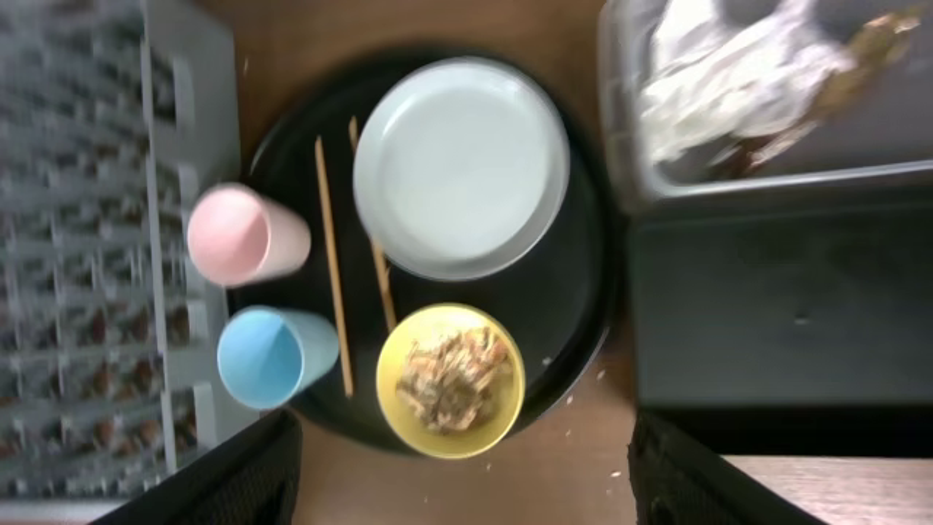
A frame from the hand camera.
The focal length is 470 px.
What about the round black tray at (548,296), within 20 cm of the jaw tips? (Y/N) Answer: N.
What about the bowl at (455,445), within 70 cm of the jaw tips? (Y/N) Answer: Y.
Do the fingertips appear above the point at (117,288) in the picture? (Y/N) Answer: N.
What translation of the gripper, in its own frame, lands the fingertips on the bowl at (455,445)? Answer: Left 0.7 cm, down 22.6 cm, forward 21.8 cm.
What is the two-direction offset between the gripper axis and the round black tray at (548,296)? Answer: Right 7.2 cm, down 12.5 cm.
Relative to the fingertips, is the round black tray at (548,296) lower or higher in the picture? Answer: Higher.
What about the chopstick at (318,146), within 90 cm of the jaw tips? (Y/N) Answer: Y.
